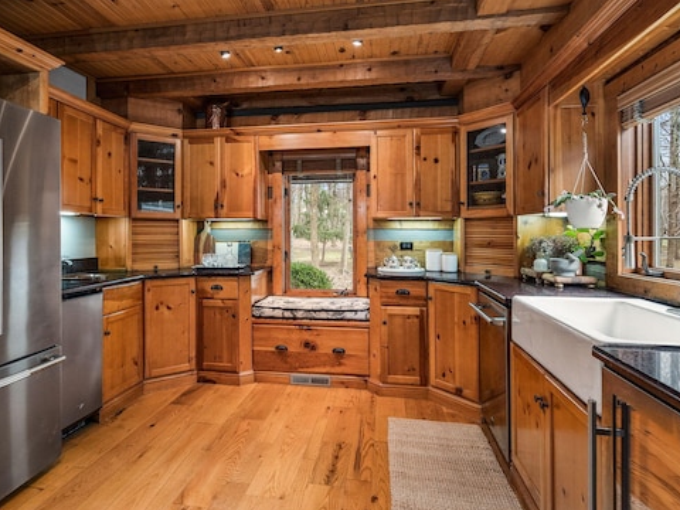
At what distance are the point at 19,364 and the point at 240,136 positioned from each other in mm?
2562

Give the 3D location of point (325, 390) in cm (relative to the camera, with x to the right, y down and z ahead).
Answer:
(-14, 111, 338)

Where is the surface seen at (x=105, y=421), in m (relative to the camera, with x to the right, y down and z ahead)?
(-1.61, 1.14, 2.67)

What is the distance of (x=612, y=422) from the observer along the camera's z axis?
1.16 m

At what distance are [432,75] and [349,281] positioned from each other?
1.98 metres

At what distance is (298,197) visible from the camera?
408cm

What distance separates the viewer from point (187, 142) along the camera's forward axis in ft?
12.1

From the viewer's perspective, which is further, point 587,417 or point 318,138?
point 318,138

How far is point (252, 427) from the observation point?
8.87 ft

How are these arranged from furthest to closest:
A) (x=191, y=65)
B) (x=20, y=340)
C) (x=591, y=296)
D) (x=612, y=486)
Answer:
(x=191, y=65) > (x=591, y=296) > (x=20, y=340) > (x=612, y=486)

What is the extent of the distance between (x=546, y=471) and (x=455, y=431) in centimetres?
109

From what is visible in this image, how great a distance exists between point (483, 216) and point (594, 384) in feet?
7.18

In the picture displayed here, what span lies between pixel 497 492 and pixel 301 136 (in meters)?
2.97

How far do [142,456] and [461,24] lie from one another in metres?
3.14

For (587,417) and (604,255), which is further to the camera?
(604,255)

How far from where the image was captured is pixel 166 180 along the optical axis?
358cm

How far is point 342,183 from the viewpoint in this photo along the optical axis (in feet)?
13.2

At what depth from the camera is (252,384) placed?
3.44 m

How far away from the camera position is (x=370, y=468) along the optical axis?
2.29 meters

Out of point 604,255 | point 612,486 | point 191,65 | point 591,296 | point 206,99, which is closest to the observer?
point 612,486

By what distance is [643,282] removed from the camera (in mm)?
2183

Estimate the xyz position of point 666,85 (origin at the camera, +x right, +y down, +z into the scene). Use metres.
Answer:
(1.51, -0.79, 2.01)
